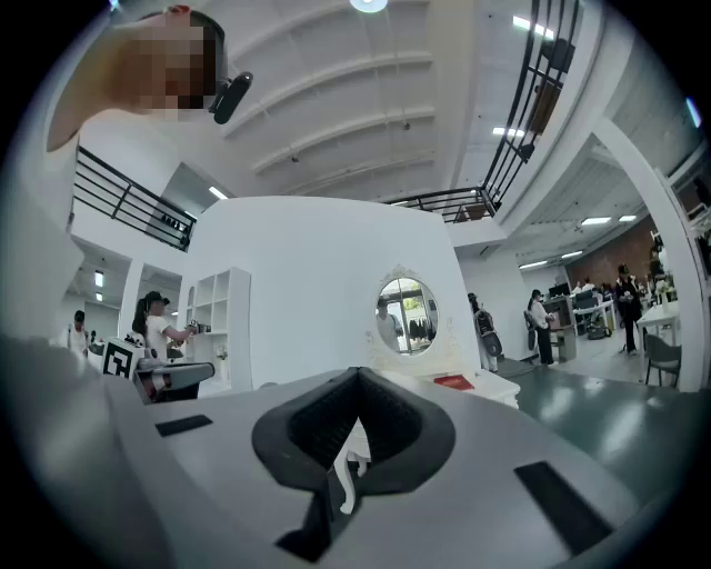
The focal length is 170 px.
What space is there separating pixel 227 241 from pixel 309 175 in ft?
14.090

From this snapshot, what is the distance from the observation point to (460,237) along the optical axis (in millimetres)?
2715

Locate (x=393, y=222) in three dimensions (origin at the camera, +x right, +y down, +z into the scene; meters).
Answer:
(0.308, -0.541, 1.392)

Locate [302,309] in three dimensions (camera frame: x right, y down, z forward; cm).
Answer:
(-47.8, 21.2, 138.4)

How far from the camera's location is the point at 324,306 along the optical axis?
1338mm

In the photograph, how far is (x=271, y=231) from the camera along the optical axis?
5.588 ft

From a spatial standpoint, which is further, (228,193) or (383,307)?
(228,193)

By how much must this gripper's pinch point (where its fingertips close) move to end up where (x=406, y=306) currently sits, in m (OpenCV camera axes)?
(0.357, 0.105, 1.094)

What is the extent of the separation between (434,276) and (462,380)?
0.732 meters

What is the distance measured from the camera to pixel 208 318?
4.797 feet

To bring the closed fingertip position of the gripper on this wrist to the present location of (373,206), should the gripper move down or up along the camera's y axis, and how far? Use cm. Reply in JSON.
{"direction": "up", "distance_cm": 79.7}

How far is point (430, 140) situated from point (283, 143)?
14.246 ft

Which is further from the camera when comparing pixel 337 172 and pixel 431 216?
pixel 337 172

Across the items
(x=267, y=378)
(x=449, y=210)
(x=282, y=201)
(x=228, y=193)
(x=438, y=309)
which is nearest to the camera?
(x=438, y=309)

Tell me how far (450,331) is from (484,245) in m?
2.800

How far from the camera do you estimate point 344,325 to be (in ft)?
4.142

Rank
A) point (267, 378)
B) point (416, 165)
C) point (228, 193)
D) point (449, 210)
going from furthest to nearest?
1. point (416, 165)
2. point (228, 193)
3. point (449, 210)
4. point (267, 378)

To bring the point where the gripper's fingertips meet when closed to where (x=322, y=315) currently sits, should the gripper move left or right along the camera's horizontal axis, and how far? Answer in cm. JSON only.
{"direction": "left", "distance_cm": 28.3}

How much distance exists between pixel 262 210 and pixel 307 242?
946mm

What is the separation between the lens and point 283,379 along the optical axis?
1276 millimetres

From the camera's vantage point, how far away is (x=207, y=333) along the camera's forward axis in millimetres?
1299

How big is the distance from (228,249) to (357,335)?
198.4cm

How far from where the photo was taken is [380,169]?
4899 millimetres

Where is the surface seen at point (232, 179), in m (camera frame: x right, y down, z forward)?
(-3.923, -3.290, 3.978)

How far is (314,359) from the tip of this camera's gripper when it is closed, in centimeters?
132.0

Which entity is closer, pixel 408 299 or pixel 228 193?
pixel 408 299

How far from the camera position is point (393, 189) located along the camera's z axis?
5696 millimetres
